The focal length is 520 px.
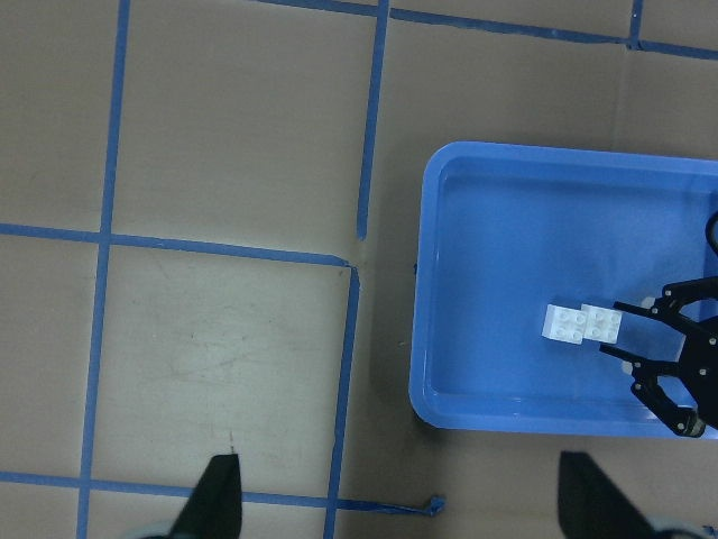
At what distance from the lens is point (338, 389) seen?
1.673ft

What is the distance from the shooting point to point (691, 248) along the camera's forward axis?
517 mm

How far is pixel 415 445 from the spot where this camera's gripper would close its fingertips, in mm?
376

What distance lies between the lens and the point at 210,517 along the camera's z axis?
4.58 inches

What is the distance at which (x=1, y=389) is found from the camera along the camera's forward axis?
496mm

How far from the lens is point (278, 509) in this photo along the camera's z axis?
0.51 metres

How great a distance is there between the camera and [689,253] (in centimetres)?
51.7

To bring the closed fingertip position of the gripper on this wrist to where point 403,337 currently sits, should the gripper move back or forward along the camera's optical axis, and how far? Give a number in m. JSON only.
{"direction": "forward", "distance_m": 0.350}

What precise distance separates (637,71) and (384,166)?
0.875 feet

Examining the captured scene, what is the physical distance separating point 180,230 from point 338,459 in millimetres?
271

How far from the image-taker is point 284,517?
1.685 feet

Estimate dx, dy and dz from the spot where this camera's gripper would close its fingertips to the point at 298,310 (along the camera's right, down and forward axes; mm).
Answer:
(-75, -18, 344)

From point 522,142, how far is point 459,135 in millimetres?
62

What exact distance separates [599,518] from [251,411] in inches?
16.86

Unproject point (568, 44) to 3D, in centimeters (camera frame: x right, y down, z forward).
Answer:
(19.9, -21.8, 50.4)

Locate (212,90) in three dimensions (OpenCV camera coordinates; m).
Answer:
(-0.143, -0.169, 0.492)

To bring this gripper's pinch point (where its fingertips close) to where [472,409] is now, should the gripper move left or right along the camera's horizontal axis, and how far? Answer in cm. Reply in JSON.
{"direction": "right", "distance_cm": 9.3}

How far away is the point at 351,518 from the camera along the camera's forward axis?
20.31 inches

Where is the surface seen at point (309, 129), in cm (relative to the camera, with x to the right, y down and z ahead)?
(-5.2, -13.3, 49.7)

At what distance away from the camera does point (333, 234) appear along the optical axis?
50.3 centimetres

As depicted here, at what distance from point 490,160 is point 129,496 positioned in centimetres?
47.5

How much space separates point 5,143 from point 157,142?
0.467ft
